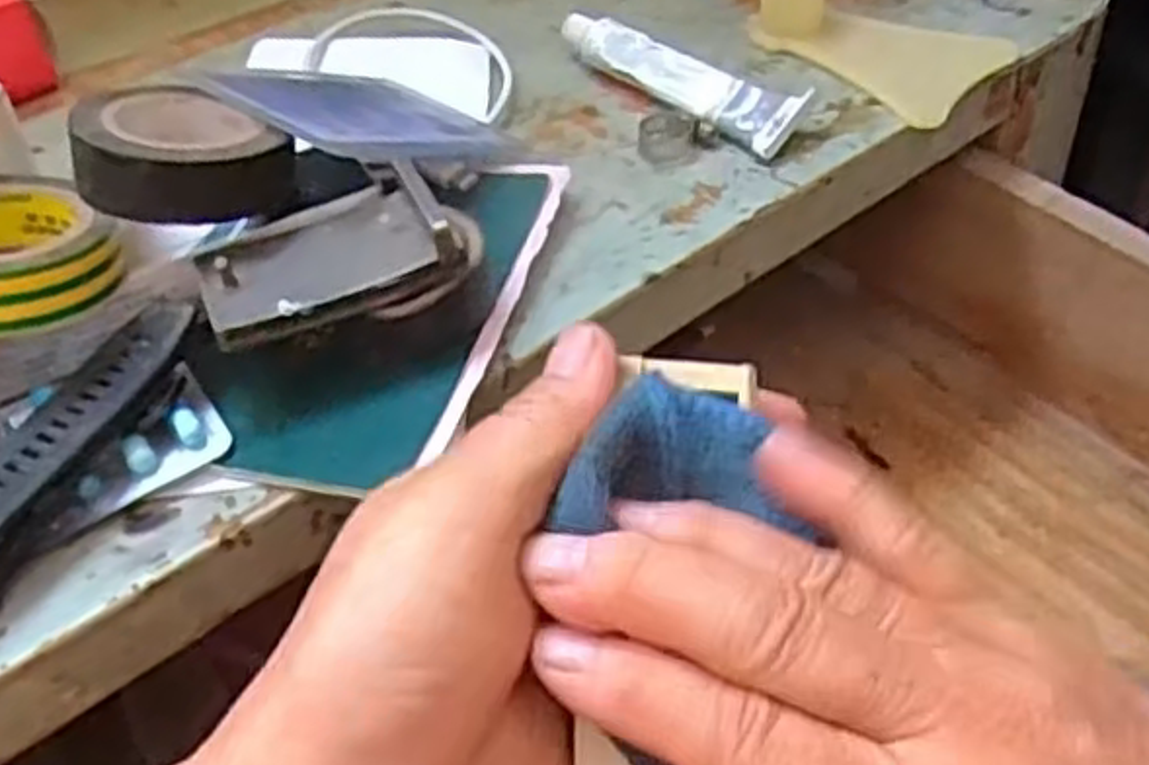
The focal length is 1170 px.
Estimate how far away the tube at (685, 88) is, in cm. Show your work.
Endpoints: (560, 27), (803, 113)
Physical size ≈ 9.2 cm
Apparent size = sqrt((803 - 560)^2 + (113 - 27)^2) = 258 px
Distance = focal length * physical size / apparent size = 1170 * 9.2 / 258 = 41.7 cm
